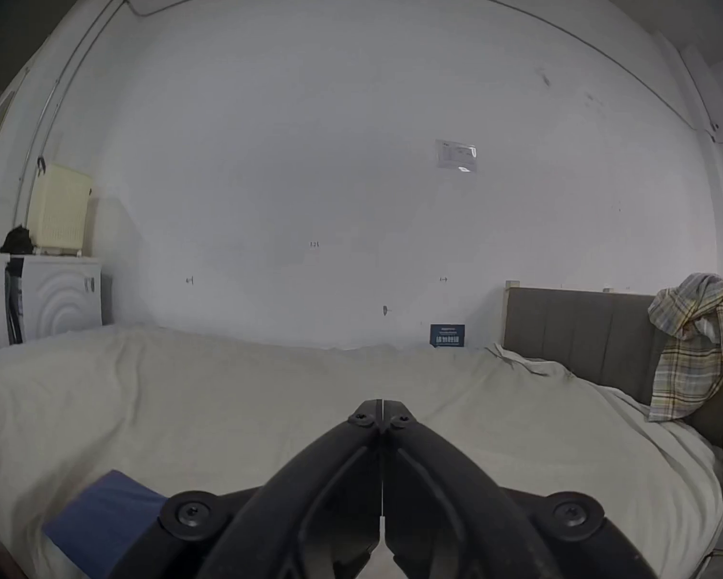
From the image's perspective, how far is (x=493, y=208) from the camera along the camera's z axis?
4.078 feet

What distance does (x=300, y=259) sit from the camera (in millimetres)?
1222

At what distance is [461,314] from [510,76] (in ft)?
5.099

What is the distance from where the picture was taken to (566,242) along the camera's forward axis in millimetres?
1264

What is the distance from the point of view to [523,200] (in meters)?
1.246

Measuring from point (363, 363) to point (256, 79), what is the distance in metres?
1.578

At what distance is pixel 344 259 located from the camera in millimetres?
1229

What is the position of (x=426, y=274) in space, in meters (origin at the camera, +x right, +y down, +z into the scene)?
(0.305, -0.071, 1.244)

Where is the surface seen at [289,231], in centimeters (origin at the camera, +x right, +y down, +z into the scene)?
(-33.5, -26.3, 121.6)

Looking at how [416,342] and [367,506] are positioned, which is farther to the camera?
[416,342]

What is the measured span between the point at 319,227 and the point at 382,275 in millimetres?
364

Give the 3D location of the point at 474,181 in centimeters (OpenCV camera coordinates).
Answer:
(57.2, -55.3, 123.5)

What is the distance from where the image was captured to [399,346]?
123.7 centimetres

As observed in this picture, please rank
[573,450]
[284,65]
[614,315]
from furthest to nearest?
[284,65], [614,315], [573,450]

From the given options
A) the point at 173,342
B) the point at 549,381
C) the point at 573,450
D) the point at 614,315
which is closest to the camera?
the point at 573,450

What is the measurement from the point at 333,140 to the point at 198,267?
913mm

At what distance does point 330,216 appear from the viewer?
4.001ft

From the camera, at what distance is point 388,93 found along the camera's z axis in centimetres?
119.8

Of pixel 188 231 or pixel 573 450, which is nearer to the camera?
pixel 573 450

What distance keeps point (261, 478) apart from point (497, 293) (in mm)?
1275

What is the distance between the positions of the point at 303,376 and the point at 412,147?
1.136 m

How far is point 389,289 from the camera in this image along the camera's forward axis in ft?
4.068

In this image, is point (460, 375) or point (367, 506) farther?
point (460, 375)
